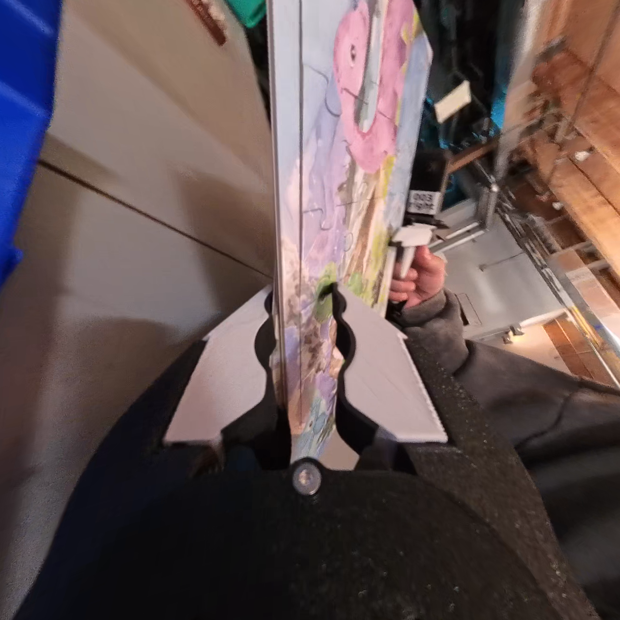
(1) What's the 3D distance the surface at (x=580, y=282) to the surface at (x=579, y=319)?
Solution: It comes to 66.8 centimetres.
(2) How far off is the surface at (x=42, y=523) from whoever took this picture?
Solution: Estimated at 9.2 centimetres.
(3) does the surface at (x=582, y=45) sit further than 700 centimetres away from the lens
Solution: no
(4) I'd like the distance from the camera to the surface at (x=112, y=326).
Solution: Estimated at 13.5 centimetres.
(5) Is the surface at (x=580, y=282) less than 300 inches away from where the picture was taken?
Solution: yes
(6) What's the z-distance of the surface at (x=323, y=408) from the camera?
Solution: The camera is 18.2 centimetres from the surface at (x=323, y=408).
